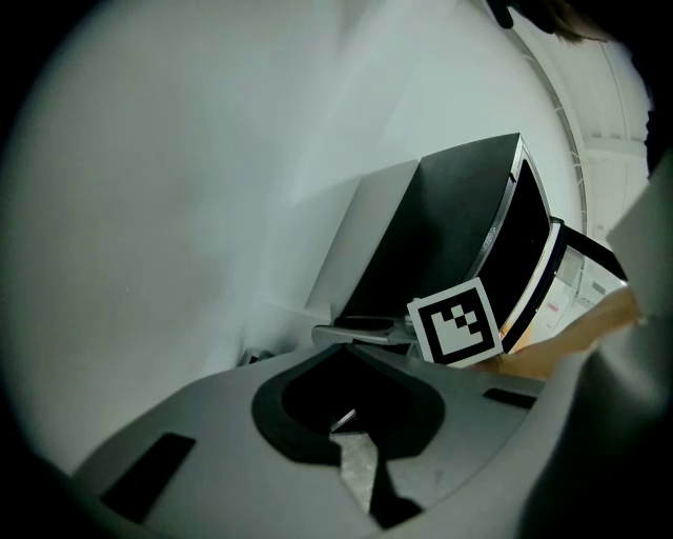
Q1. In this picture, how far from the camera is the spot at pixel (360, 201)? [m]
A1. approximately 0.500m

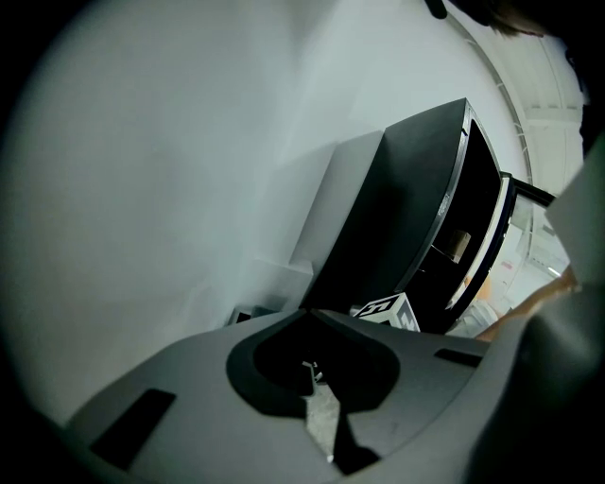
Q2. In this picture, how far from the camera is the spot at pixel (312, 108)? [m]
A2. approximately 0.353m

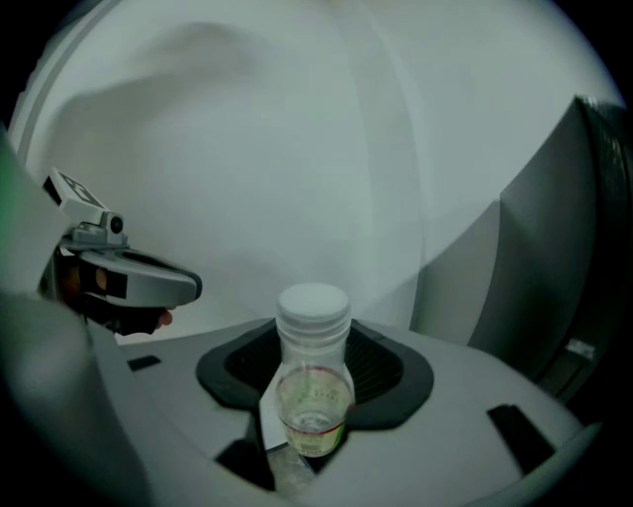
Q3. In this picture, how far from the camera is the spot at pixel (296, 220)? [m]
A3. approximately 0.302m

